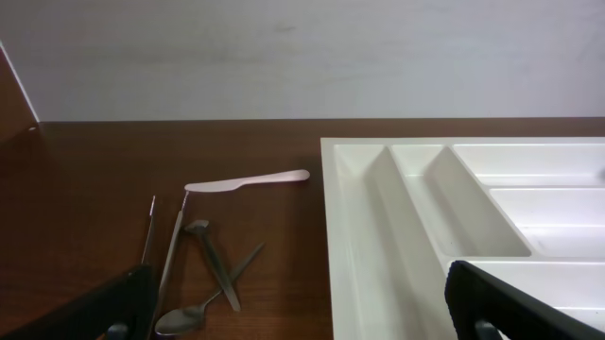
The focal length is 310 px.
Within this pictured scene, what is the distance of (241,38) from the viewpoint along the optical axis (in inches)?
21.93

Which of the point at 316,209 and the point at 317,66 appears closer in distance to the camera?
the point at 316,209

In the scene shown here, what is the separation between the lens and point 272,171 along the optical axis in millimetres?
462

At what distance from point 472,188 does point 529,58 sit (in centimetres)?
38.6

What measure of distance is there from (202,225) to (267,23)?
37.8 centimetres

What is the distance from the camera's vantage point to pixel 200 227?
1.168 ft

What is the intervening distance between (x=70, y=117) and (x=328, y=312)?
680 mm

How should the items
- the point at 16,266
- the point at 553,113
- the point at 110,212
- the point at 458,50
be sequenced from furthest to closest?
the point at 553,113 → the point at 458,50 → the point at 110,212 → the point at 16,266

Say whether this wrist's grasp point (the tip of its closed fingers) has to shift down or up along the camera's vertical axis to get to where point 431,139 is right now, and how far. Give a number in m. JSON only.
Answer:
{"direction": "up", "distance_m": 0.079}

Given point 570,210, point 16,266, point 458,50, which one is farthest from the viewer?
point 458,50

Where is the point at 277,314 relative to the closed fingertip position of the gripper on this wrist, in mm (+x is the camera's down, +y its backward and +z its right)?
(92, -171, -22)

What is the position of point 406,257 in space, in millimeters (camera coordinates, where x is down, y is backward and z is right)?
(87, -309, 104)

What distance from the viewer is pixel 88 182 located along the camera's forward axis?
44.7 cm

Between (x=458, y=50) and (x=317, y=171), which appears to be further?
(x=458, y=50)

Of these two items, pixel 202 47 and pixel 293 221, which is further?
pixel 202 47

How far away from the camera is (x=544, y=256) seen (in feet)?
0.839

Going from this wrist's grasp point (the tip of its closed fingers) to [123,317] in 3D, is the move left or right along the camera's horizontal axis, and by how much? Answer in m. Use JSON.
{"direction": "left", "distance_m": 0.046}

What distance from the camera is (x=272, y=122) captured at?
2.037 feet

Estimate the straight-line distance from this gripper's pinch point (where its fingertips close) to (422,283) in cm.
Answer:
22.1

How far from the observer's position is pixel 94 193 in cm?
42.3

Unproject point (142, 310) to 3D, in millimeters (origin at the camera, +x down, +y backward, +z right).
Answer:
(40, -88, -47)

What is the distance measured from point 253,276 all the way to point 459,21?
1.776 feet

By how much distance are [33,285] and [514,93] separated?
78.9cm

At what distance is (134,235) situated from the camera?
351mm

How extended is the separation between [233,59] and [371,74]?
0.265 meters

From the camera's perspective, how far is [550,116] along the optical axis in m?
0.622

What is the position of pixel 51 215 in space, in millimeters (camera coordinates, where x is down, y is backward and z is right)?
(57, -384, -320)
